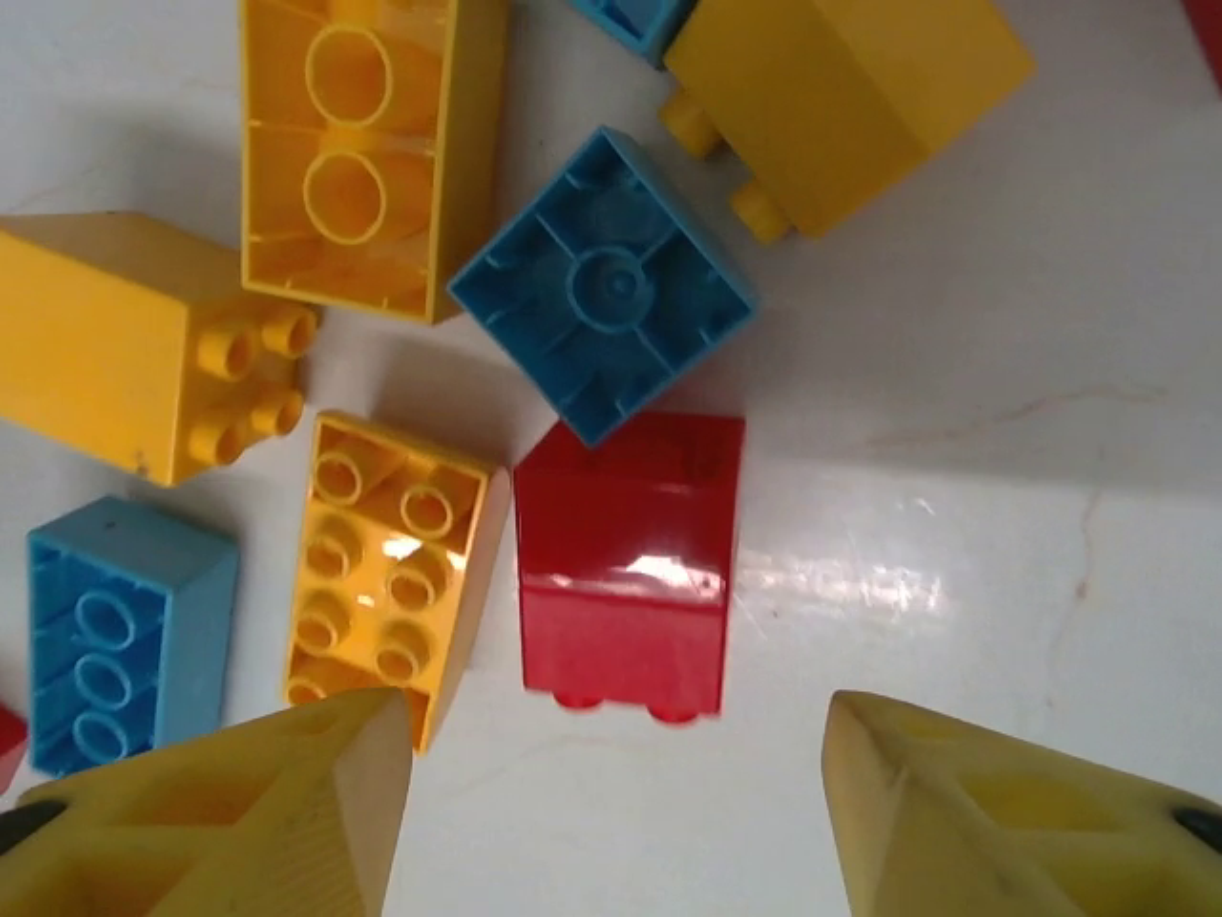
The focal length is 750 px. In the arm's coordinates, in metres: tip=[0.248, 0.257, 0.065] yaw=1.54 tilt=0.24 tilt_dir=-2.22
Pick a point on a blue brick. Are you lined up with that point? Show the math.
Blue brick: at (604, 287)
Where the gripper would land: (643, 644)
Offset right in the picture ≈ -0.010 m
Offset up in the picture ≈ 0.050 m
Picture right, in the arm's axes = (cos(yaw), sin(yaw)) = (cos(1.54), sin(1.54)) = (0.031, 1.000)
Picture up, in the arm's axes = (-sin(yaw), cos(yaw)) = (-1.000, 0.031)
Move = offset right · picture right + offset up · picture up = -0.010 · (0.031, 1.000) + 0.050 · (-1.000, 0.031) = (-0.050, -0.008) m
New position = tip + move = (0.248, 0.257) + (-0.050, -0.008) = (0.198, 0.249) m
Length of the move = √((-0.050)² + (-0.008)²) = 0.051 m
Lined up (within 0.02 m)? 0.051 ≥ 0.02, so no
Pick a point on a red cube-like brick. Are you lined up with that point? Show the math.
Red cube-like brick: at (625, 524)
Where the gripper would land: (643, 644)
Offset right in the picture ≈ -0.003 m
Offset up in the picture ≈ 0.019 m
Picture right, in the arm's axes = (cos(yaw), sin(yaw)) = (cos(1.54), sin(1.54)) = (0.031, 1.000)
Picture up, in the arm's axes = (-sin(yaw), cos(yaw)) = (-1.000, 0.031)
Move = offset right · picture right + offset up · picture up = -0.003 · (0.031, 1.000) + 0.019 · (-1.000, 0.031) = (-0.019, -0.002) m
New position = tip + move = (0.248, 0.257) + (-0.019, -0.002) = (0.229, 0.255) m
Length of the move = √((-0.019)² + (-0.002)²) = 0.019 m
Lined up (within 0.02 m)? 0.019 < 0.02, so yes
